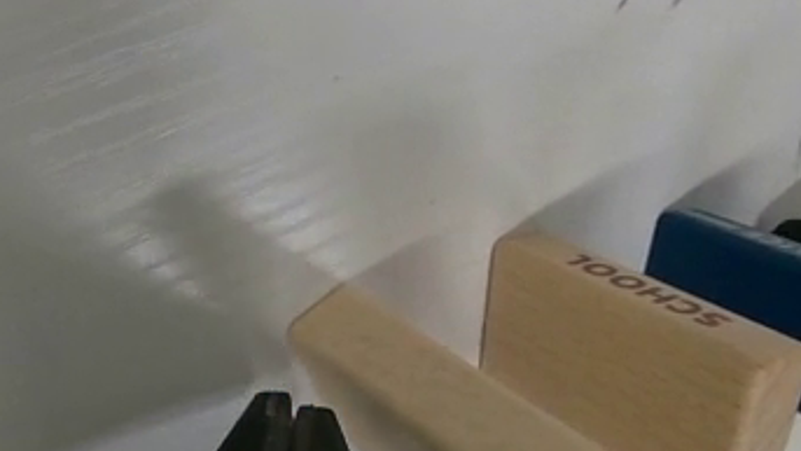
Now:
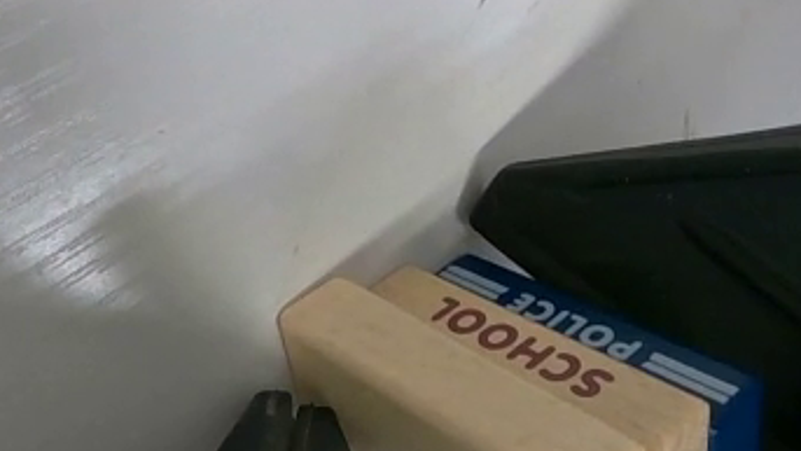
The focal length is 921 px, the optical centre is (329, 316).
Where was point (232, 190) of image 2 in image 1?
[378, 142]
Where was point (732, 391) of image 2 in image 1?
moved
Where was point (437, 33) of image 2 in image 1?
[573, 32]
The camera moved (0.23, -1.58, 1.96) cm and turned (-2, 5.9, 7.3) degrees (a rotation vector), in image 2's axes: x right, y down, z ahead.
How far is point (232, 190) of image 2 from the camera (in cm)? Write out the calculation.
Match in image 1: (378, 142)
Lens distortion: small
With the camera's turn undone = (378, 142) rotated by (2, -5.9, -7.3) degrees = (259, 110)
Disparity in y = 110 − 190 = -80 px
Pixels from centre = 110 − 316 = -206 px
Depth = (focal length × move down − pixels from centre × move ahead) ÷ disparity = (921 × (-1.58) − (-206) × 1.96) ÷ (-80) = (-1455.18 − (-403.76)) ÷ (-80) = -1051.42 ÷ (-80) = 13.1 cm
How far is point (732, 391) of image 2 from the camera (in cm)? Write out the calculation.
Match in image 1: it moved, so can't triangulate
Estimated depth ≈ 12.9 cm
